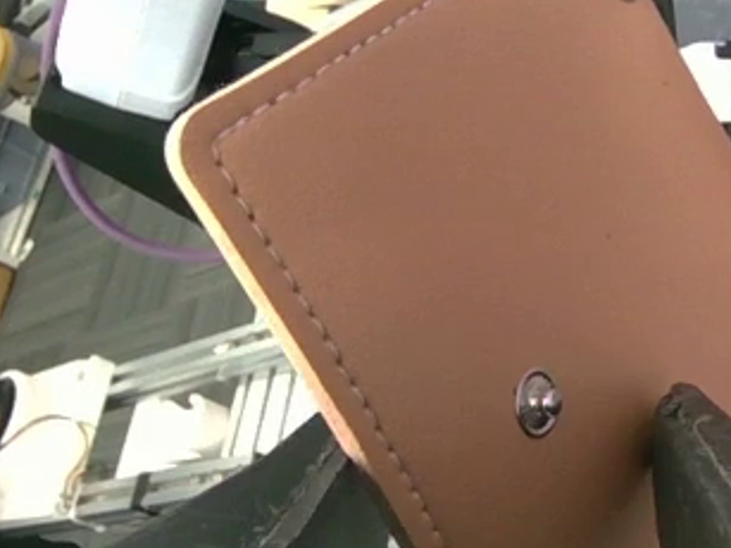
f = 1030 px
camera distance the point at x=134, y=153 minus the point at x=191, y=160 (m)	0.34
camera-to-point at x=639, y=260 distance (m)	0.14
nearer of the point at x=89, y=25 and the point at x=5, y=146	point at x=89, y=25
the point at x=398, y=387 range from camera (m)	0.12
the point at x=172, y=189 range from camera (m)	0.47
